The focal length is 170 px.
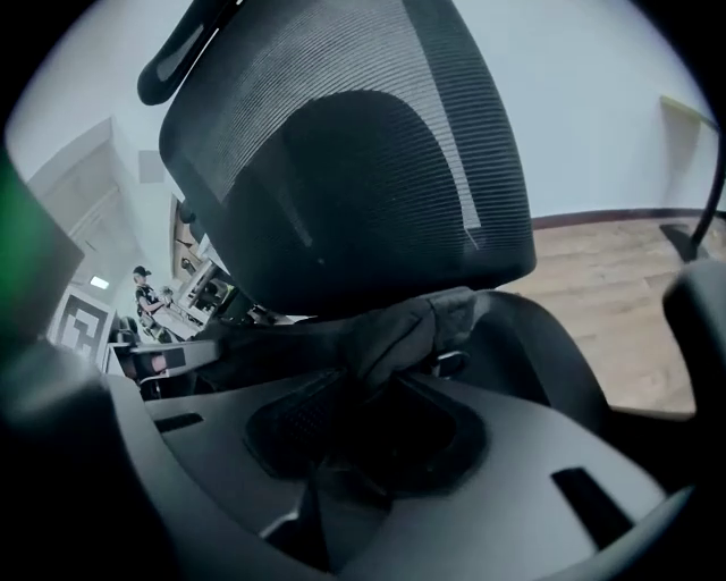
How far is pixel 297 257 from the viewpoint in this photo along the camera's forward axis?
218 millimetres

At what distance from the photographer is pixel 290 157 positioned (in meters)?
0.14

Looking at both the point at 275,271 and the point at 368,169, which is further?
the point at 275,271

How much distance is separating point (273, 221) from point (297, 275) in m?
0.08

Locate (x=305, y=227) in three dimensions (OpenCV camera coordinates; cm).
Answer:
(-6.7, -7.0, 18.7)

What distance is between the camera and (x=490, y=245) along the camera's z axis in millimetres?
141

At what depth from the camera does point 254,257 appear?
240 millimetres

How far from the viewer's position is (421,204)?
0.460ft

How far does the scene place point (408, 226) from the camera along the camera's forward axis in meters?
0.16

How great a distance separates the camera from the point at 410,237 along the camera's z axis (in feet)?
0.54

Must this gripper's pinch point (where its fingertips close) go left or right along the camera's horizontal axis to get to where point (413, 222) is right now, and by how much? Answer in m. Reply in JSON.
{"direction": "right", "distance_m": 0.054}

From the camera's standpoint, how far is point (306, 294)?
0.26 meters

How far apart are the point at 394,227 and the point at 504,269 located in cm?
12.8

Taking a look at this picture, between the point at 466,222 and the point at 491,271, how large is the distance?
66 mm

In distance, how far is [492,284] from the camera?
0.574 ft

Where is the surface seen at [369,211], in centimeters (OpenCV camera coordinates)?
(0.6, -7.4, 15.7)

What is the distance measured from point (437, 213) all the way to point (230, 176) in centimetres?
25.3

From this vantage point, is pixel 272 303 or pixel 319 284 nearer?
pixel 319 284

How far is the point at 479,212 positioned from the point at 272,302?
0.34 metres

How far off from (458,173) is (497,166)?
3.3cm

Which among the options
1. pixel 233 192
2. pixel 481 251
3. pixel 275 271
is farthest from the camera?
pixel 275 271

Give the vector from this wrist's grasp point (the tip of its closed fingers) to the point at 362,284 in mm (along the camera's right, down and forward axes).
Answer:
(6, -58, 113)

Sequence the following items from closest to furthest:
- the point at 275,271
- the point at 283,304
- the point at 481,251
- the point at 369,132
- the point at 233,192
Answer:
1. the point at 369,132
2. the point at 481,251
3. the point at 233,192
4. the point at 275,271
5. the point at 283,304

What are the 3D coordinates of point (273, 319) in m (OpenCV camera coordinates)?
(-0.659, 0.234, 1.163)

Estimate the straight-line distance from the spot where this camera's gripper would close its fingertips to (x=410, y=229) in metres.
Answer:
0.13
